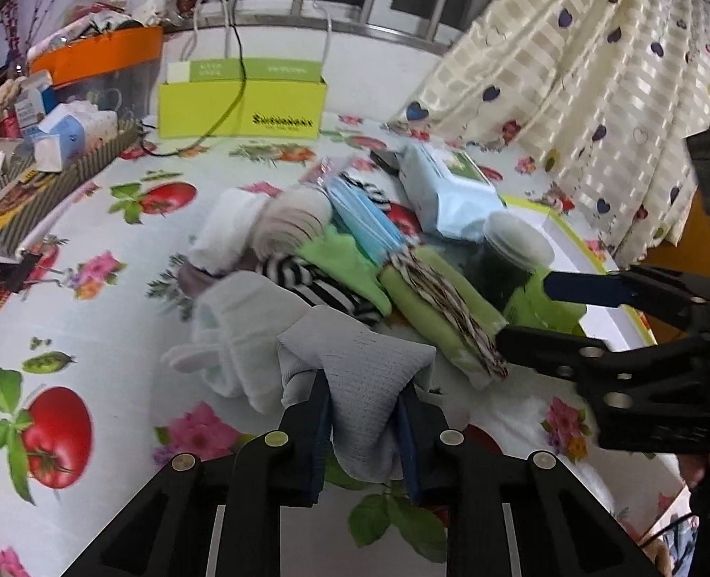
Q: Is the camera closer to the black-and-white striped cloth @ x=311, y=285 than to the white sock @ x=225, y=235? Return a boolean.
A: True
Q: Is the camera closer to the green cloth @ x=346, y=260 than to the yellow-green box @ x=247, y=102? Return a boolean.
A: True
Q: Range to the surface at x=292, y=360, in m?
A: 0.121 m.
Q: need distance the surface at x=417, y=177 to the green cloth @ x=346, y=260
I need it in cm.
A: 15.9 cm.
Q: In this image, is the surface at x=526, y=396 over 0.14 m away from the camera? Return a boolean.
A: True
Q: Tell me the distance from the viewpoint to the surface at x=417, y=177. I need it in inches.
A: 12.2 in.
